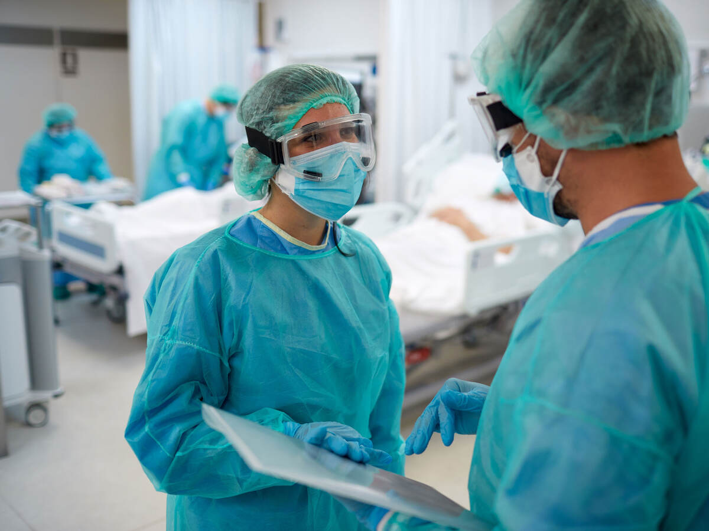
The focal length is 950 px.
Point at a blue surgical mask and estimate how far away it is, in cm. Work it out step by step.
Pixel: (325, 191)
Edges: (283, 192), (361, 190)
Size in pixels = √((361 − 283)² + (192 − 190)²) = 78 px
True size ≈ 12.6 cm
Distance = focal length × true size ÷ size in pixels = 950 × 12.6 ÷ 78 = 153.5 cm
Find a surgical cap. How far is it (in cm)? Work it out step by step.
Pixel: (283, 115)
Edges: (233, 176), (322, 67)
Size in pixels = √((322 − 233)² + (176 − 67)²) = 141 px
True size ≈ 22.6 cm
Distance = focal length × true size ÷ size in pixels = 950 × 22.6 ÷ 141 = 152.3 cm
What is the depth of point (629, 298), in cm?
106.2
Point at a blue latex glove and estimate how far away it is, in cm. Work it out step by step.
Pixel: (338, 440)
Edges: (284, 423), (390, 459)
Size in pixels = √((390 − 284)² + (459 − 423)²) = 112 px
True size ≈ 15.7 cm
Distance = focal length × true size ÷ size in pixels = 950 × 15.7 ÷ 112 = 133.2 cm
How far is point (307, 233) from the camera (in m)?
1.57
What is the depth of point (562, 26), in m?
1.11
